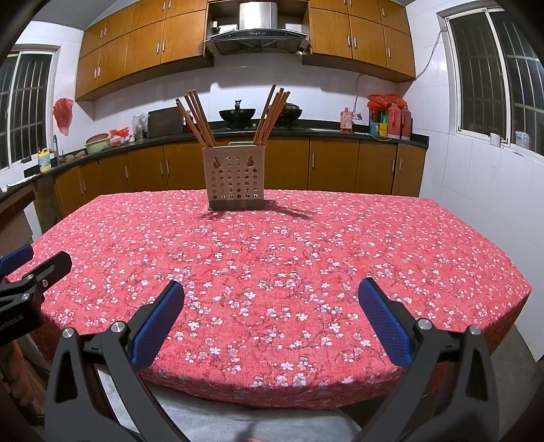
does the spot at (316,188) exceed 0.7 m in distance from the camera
Yep.

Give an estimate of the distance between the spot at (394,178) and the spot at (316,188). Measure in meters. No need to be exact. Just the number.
0.7

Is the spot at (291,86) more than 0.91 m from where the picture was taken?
Yep.

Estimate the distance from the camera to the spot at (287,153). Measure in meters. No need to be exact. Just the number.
1.5

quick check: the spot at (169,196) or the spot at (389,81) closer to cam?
spot at (169,196)

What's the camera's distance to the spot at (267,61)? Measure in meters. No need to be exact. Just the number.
1.6

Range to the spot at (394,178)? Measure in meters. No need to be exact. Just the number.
1.6

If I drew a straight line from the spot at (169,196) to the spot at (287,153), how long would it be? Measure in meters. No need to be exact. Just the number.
1.1

